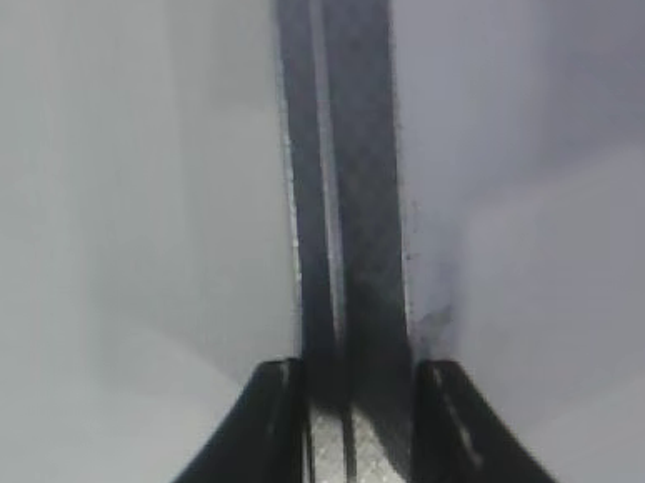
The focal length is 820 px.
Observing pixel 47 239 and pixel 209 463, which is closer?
pixel 209 463

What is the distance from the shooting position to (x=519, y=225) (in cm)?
12.1

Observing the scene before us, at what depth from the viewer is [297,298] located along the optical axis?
0.405ft

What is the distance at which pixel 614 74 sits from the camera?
116 millimetres

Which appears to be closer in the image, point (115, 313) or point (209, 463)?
point (209, 463)

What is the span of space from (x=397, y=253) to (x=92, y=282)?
0.148 feet

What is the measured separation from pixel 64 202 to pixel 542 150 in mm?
70

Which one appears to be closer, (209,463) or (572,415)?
(209,463)

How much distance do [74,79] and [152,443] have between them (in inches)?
2.19

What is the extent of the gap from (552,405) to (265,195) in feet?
0.177

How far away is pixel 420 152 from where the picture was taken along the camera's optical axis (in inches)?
4.64

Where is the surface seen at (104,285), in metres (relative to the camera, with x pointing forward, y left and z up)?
(0.123, 0.032, -0.006)

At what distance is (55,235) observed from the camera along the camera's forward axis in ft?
0.397

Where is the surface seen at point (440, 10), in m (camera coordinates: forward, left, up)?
(0.114, -0.017, 0.033)

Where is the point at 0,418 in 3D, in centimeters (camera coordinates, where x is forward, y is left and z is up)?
(12.6, 4.8, -2.7)

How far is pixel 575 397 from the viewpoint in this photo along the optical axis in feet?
0.411

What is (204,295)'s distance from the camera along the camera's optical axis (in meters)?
0.123

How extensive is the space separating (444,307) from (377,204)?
19mm

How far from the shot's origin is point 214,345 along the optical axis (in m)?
0.125

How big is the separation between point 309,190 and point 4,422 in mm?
58

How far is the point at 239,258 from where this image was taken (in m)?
0.122
